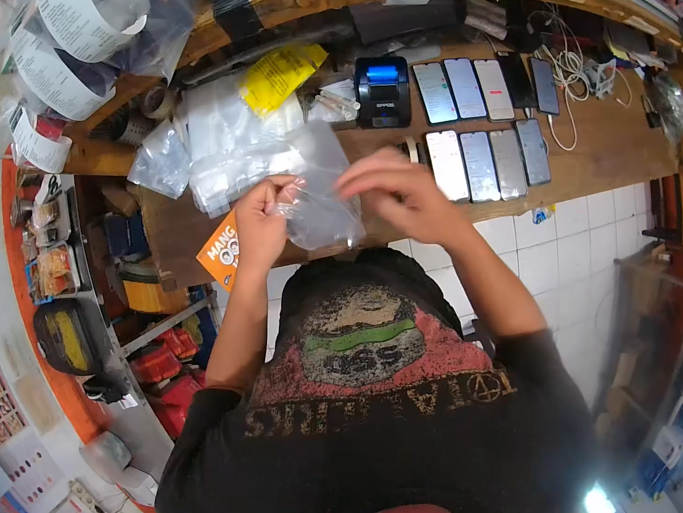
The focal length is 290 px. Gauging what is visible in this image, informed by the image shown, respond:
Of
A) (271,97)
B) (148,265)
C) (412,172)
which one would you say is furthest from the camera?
(148,265)

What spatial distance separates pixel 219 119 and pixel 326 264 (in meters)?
0.464

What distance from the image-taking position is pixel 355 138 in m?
0.606

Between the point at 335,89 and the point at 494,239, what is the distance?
1.143 m

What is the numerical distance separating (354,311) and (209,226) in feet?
1.776

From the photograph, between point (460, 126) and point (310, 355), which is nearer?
point (310, 355)

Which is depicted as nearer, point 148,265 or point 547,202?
point 547,202

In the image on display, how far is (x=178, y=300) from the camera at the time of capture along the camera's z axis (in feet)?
4.398

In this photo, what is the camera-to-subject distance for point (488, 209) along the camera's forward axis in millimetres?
598

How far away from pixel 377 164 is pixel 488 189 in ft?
1.424

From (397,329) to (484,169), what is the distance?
475 millimetres

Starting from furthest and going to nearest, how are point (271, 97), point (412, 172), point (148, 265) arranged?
point (148, 265)
point (271, 97)
point (412, 172)

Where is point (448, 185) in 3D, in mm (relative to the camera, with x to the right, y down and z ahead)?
(241, -156, 598)

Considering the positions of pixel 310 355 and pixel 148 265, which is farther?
pixel 148 265

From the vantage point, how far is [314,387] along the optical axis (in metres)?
0.236

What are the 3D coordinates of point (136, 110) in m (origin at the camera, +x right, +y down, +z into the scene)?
(-0.571, -0.394, 0.566)

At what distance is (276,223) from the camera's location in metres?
0.343

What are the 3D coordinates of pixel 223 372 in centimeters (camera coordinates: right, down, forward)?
(-17.6, 17.5, 37.9)

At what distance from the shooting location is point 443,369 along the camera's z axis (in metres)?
0.229

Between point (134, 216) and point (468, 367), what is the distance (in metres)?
1.664

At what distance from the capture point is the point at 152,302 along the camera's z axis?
1.278 metres

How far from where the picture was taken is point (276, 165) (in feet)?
2.068

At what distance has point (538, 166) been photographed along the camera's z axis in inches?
21.96
